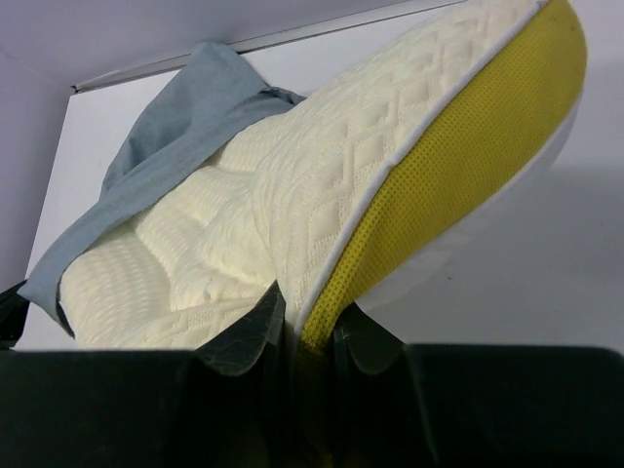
In this picture, how far from the camera is the surface at (x=221, y=89)? roughly 67.6 centimetres
Please report the distance between the lens and the surface at (x=101, y=114). roughly 85.9 centimetres
Please compute the straight-line distance between the surface at (x=206, y=42) and the surface at (x=495, y=292). roughly 65.2 centimetres
